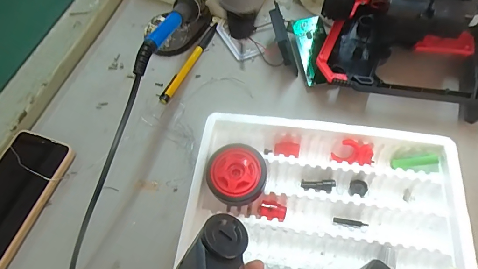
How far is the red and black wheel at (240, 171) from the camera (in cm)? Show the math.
Edges: (236, 143), (236, 206)
Real span parallel to the image plane ≈ 6.1 cm
Span in pixels = 206 - 143 = 63 px
Focal length ≈ 330 px
Depth = focal length * real span / span in pixels = 330 * 6.1 / 63 = 32.0 cm
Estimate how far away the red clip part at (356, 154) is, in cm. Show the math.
Edges: (331, 152), (372, 157)
Real span parallel to the image plane ≈ 4.3 cm
Span in pixels = sqrt((372 - 331)^2 + (157 - 152)^2) = 41 px
Depth = focal length * real span / span in pixels = 330 * 4.3 / 41 = 34.6 cm
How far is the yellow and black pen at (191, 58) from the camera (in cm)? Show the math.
Edges: (217, 24), (161, 102)
Real span parallel to the image plane ≈ 12.5 cm
Span in pixels = sqrt((217 - 161)^2 + (102 - 24)^2) = 96 px
Depth = focal length * real span / span in pixels = 330 * 12.5 / 96 = 43.0 cm
